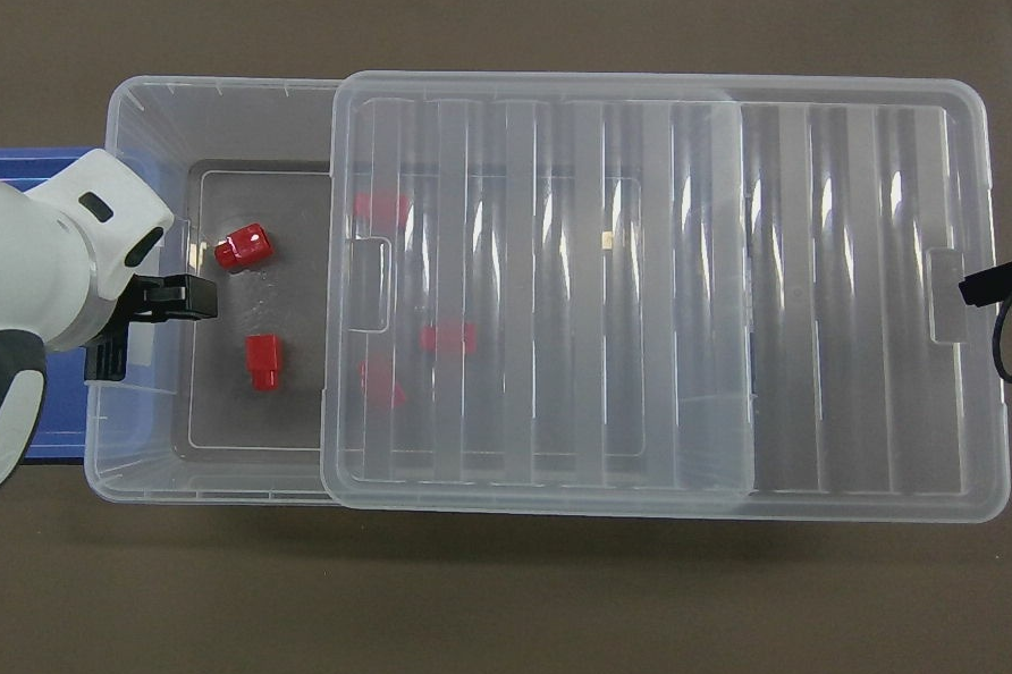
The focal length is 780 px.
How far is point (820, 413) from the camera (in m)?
0.657
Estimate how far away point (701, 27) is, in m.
0.892
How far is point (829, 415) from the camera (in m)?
0.667
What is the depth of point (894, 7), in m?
0.894
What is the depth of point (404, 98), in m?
0.705
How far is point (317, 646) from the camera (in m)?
0.816
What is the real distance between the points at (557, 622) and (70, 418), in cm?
56.3
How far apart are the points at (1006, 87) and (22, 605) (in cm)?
122.5
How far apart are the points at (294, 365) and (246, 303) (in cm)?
8.7
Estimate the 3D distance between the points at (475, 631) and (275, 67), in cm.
66.0
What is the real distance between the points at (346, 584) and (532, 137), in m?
0.496
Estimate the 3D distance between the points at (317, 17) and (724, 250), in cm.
51.9
